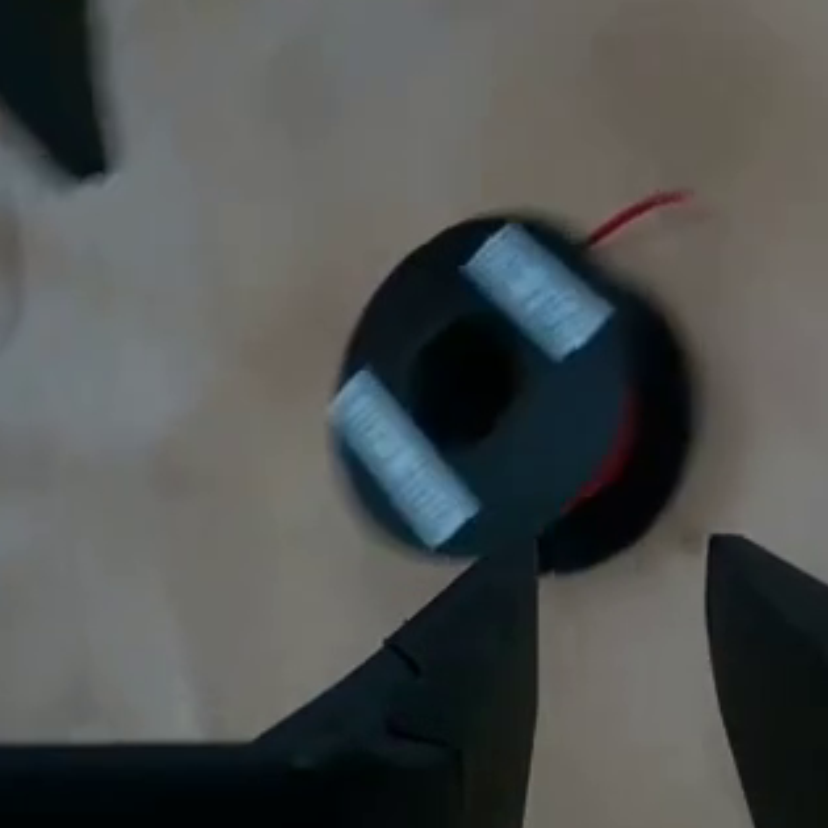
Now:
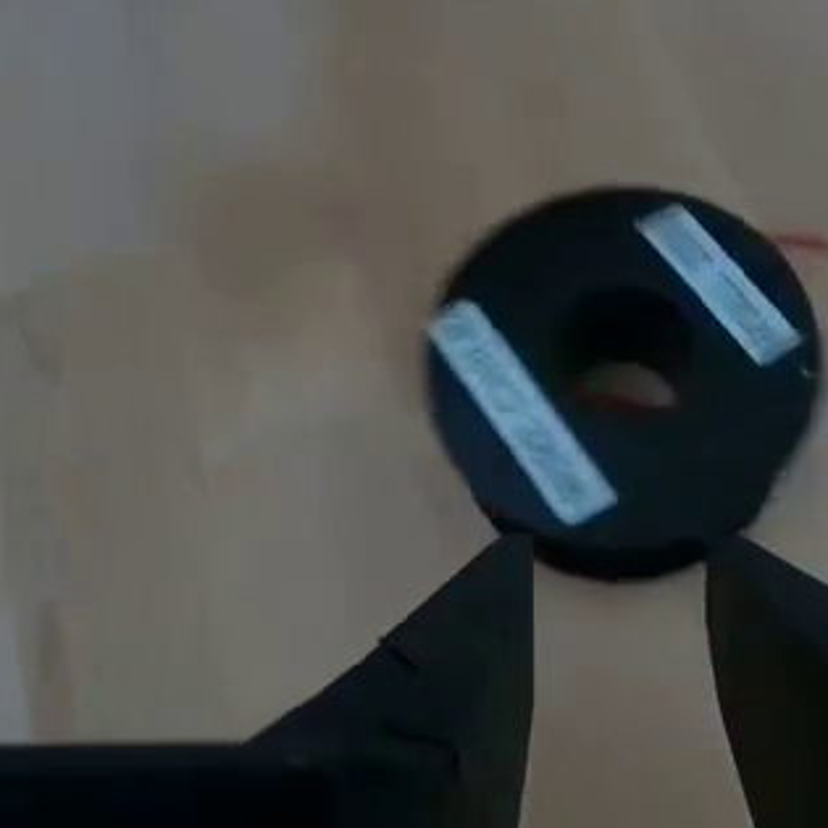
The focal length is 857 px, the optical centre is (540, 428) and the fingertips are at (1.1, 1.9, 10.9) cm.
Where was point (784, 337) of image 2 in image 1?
[594, 318]
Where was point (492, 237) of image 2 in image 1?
[365, 312]
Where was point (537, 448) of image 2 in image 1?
[411, 486]
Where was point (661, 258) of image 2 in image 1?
[477, 289]
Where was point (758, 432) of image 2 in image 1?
[582, 413]
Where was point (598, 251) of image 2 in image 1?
[434, 297]
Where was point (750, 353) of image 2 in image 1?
[548, 349]
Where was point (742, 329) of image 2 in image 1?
[544, 329]
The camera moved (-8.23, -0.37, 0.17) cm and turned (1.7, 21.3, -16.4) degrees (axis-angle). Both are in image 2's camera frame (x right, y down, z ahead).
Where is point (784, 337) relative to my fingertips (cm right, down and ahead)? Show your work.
In image 1: (594, 318)
Lens distortion: small
Without the rotation = (594, 318) rotated by (-1.7, -21.3, 16.4) degrees = (299, 313)
Parallax in x = 299 - 784 = -485 px
Pixels from centre = 299 - 540 = -241 px
Depth = (focal length * move right - pixels from centre * move ahead) / parallax = (857 * (-8.23) - (-241) * 0.17) / (-485) = (-7053.11 - (-40.97)) / (-485) = -7012.14 / (-485) = 14.5 cm
Right of the camera = (x - centre x) * depth / focal length = (784 - 540) * 14.5 / 857 = 4.1 cm
Down from the camera = (y - centre y) * depth / focal length = (337 - 428) * 14.5 / 857 = -1.5 cm
Offset = (right, down, depth) - fingertips = (4.1, -1.5, 14.5) - (1.1, 1.9, 10.9) = (3.0, -3.4, 3.6) cm
Between the fingers? no
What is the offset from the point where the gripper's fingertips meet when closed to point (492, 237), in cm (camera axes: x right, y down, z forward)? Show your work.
In image 1: (365, 312)
Lens distortion: small
Without the rotation = (365, 312) rotated by (-1.7, -21.3, 16.4) degrees = (40, 220)
Parallax in x = 40 - 492 = -452 px
Pixels from centre = 40 - 540 = -500 px
Depth = (focal length * move right - pixels from centre * move ahead) / parallax = (857 * (-8.23) - (-500) * 0.17) / (-452) = (-7053.11 - (-85)) / (-452) = -6968.11 / (-452) = 15.4 cm
Right of the camera = (x - centre x) * depth / focal length = (492 - 540) * 15.4 / 857 = -0.9 cm
Down from the camera = (y - centre y) * depth / focal length = (237 - 428) * 15.4 / 857 = -3.4 cm
Offset = (right, down, depth) - fingertips = (-0.9, -3.4, 15.4) - (1.1, 1.9, 10.9) = (-2.0, -5.3, 4.5) cm
Between the fingers? no
